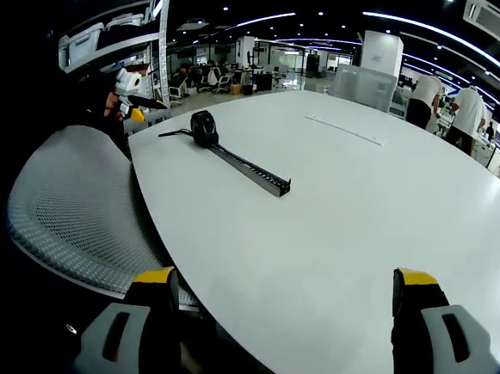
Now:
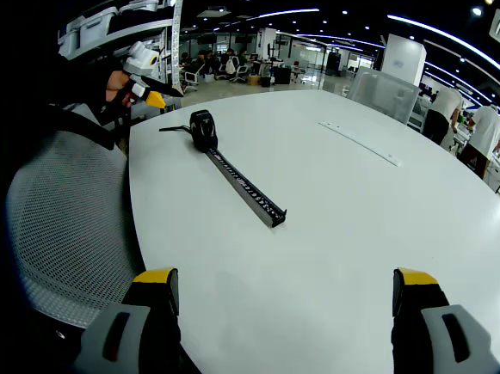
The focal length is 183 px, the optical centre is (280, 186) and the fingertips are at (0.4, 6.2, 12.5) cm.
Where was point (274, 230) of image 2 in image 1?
[282, 199]
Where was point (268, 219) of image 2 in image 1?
[276, 190]
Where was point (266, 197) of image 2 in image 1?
[270, 173]
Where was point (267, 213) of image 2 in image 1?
[274, 185]
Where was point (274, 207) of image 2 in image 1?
[279, 180]
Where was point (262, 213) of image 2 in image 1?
[269, 186]
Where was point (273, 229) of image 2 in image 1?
[280, 197]
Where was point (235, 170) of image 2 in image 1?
[238, 158]
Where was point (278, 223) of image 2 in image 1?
[284, 192]
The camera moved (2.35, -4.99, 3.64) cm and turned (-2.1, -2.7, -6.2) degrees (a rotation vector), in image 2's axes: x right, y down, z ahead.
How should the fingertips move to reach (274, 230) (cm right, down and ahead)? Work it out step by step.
Match in image 1: (282, 199)
Lens distortion: small
Corrected for the turn = (282, 199) rotated by (2.1, 2.7, 6.2) degrees = (290, 193)
Disparity in y = 193 - 230 = -37 px
Pixels from centre = 193 - 186 = 7 px
Depth = (focal length * move down - pixels from centre * move ahead) / disparity = (183 * (-4.99) - 7 * 3.64) / (-37) = (-913.17 - 25.48) / (-37) = -938.65 / (-37) = 25.4 cm
Right of the camera ≈ -0.8 cm
Down from the camera ≈ 6.4 cm
Offset = (right, down, depth) - fingertips = (-0.8, 6.4, 25.4) - (0.4, 6.2, 12.5) = (-1.2, 0.2, 12.9) cm
Between the fingers? no
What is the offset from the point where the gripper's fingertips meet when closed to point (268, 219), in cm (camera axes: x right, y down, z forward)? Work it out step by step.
Match in image 1: (276, 190)
Lens distortion: small
Corrected for the turn = (276, 190) rotated by (2.1, 2.7, 6.2) degrees = (285, 183)
Disparity in y = 183 - 219 = -36 px
Pixels from centre = 183 - 186 = -3 px
Depth = (focal length * move down - pixels from centre * move ahead) / disparity = (183 * (-4.99) - (-3) * 3.64) / (-36) = (-913.17 - (-10.92)) / (-36) = -902.25 / (-36) = 25.1 cm
Right of the camera ≈ -1.6 cm
Down from the camera ≈ 4.7 cm
Offset = (right, down, depth) - fingertips = (-1.6, 4.7, 25.1) - (0.4, 6.2, 12.5) = (-2.0, -1.5, 12.6) cm
Between the fingers? no
